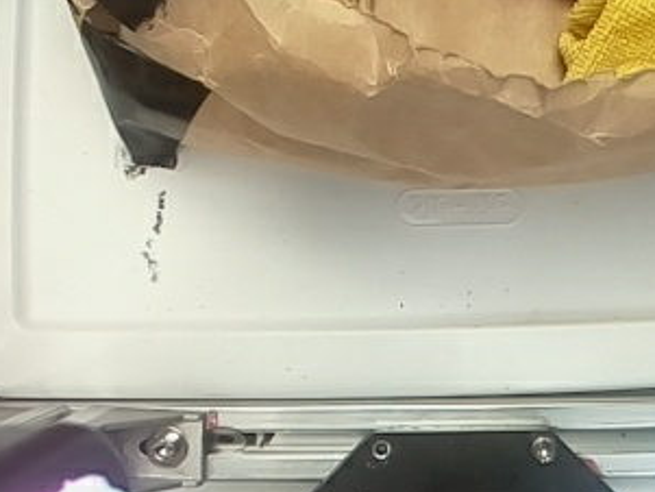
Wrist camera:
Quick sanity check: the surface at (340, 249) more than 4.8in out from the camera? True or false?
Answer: True
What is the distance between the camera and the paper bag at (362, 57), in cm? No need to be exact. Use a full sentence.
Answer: The paper bag at (362, 57) lies at roughly 16cm from the camera.
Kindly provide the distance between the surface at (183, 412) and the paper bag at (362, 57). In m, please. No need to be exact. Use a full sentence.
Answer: In the real scene, the surface at (183, 412) and the paper bag at (362, 57) are separated by 0.17m, point to point.
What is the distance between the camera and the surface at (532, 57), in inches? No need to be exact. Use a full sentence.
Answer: The distance from the camera to the surface at (532, 57) is 11in.
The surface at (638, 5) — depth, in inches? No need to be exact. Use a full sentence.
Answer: The z-distance from the camera to the surface at (638, 5) is 9in.
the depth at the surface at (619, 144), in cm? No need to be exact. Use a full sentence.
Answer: Along the camera's viewing axis, the surface at (619, 144) is 16cm out.
